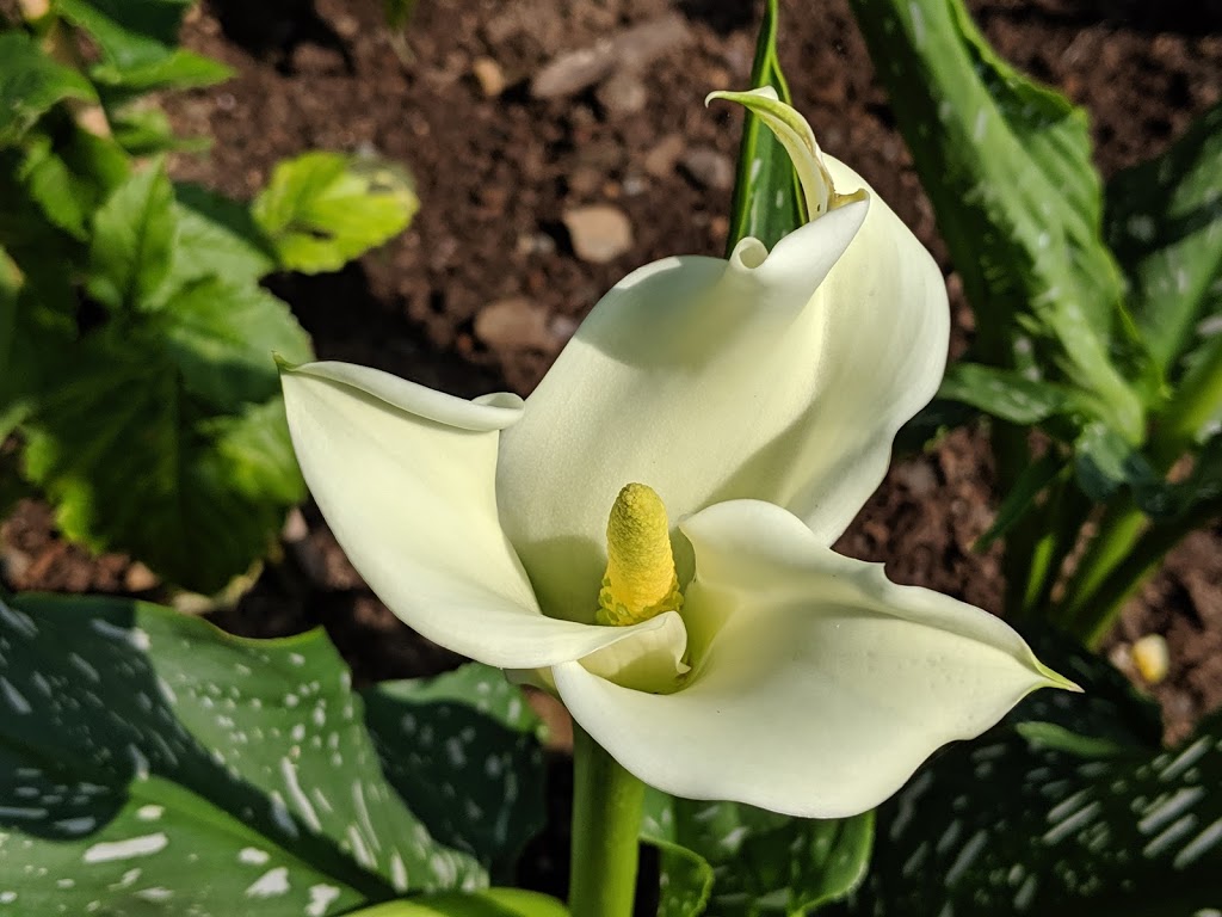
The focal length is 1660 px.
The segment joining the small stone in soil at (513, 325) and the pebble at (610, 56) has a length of 4 in.
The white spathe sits 10 in from the camera.
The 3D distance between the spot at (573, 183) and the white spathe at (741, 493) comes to 10 in.
